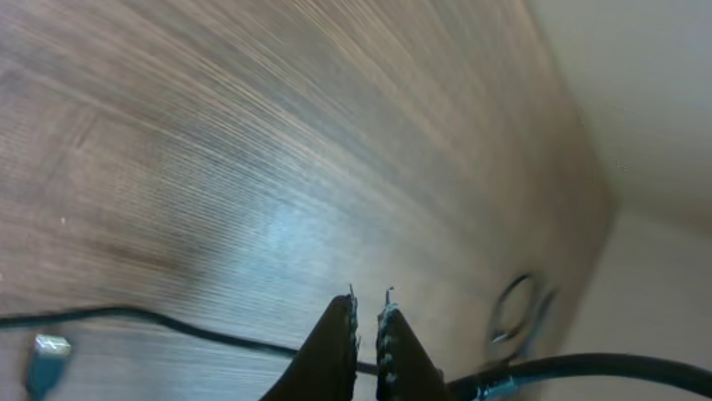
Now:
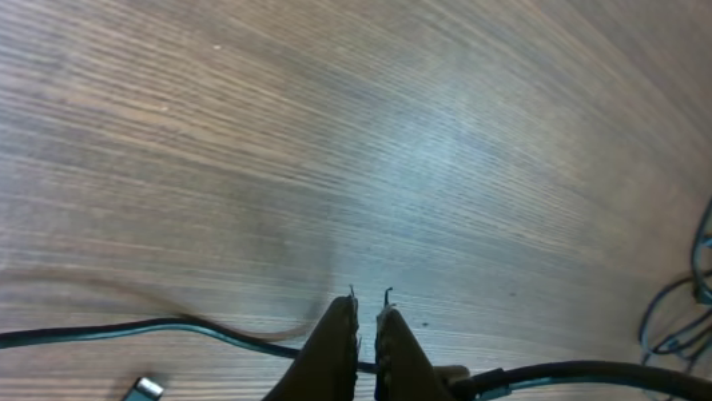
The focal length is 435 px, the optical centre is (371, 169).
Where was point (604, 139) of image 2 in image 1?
[408, 264]
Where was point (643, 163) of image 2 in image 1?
[440, 280]
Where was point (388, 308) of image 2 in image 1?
on the gripper
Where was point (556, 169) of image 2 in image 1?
[370, 290]
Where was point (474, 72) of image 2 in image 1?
[300, 220]
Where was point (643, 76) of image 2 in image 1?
[435, 215]
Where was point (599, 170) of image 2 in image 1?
[405, 288]
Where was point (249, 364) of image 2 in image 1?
out of view
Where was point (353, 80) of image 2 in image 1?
[192, 232]
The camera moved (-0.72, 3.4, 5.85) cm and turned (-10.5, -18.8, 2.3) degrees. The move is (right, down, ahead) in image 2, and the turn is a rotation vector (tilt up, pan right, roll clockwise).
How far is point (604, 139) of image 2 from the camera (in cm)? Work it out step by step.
In image 1: (408, 264)
Lens distortion: small
Without the rotation = (408, 264) rotated by (10.5, 18.8, -2.3) degrees = (562, 182)
Parallax in y = 182 − 139 = 43 px
Pixels from centre = 182 − 169 = 13 px
Depth = (focal length × move down − pixels from centre × move ahead) / parallax = (435 × 3.4 − 13 × 5.85) / 43 = (1479 − 76.05) / 43 = 1402.95 / 43 = 32.6 cm
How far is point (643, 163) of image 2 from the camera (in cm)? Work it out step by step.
In image 1: (440, 280)
Lens distortion: small
Without the rotation = (440, 280) rotated by (10.5, 18.8, -2.3) degrees = (599, 199)
Parallax in x = 599 − 643 = -44 px
Pixels from centre = 599 − 371 = 228 px
Depth = (focal length × move right − pixels from centre × move ahead) / parallax = (435 × (-0.72) − 228 × 5.85) / (-44) = (-313.2 − 1333.8) / (-44) = -1647 / (-44) = 37.4 cm
